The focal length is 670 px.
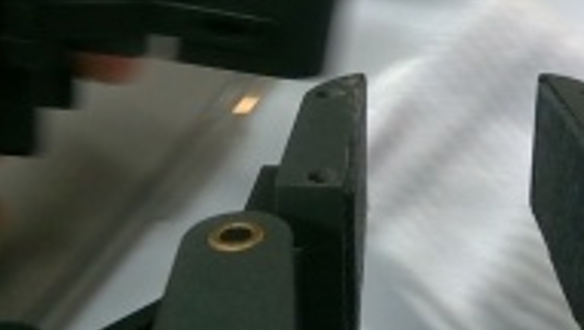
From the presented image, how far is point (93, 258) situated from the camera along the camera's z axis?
216mm

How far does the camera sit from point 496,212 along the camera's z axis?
0.165m

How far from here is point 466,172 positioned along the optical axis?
6.94 inches

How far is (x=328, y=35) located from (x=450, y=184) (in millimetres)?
55

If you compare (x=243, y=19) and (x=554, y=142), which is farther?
(x=243, y=19)

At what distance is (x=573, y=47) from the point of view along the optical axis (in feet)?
0.607

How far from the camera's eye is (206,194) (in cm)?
21.6

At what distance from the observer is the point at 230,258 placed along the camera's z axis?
0.228ft

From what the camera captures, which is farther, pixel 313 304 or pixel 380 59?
pixel 380 59

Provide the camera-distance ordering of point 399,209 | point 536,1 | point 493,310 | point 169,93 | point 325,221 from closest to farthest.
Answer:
1. point 325,221
2. point 493,310
3. point 399,209
4. point 536,1
5. point 169,93

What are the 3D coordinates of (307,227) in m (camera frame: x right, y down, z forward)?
(0.002, 0.007, 0.077)

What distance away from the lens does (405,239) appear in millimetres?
173

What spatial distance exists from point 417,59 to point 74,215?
123 millimetres

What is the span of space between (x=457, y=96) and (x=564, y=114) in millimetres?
108

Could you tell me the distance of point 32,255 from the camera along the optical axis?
0.756 ft

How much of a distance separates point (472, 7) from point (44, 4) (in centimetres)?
13.7

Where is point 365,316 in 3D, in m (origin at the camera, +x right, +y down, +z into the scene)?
(0.019, 0.037, 0.166)

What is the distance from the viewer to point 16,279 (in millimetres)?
226

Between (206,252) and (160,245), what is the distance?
14.5 cm

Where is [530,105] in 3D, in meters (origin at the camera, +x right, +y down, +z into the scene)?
(0.068, -0.017, 0.180)

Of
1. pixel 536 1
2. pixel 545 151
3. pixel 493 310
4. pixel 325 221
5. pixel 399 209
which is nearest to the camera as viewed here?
pixel 325 221

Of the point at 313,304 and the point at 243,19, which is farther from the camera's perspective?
the point at 243,19

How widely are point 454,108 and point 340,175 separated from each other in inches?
4.85
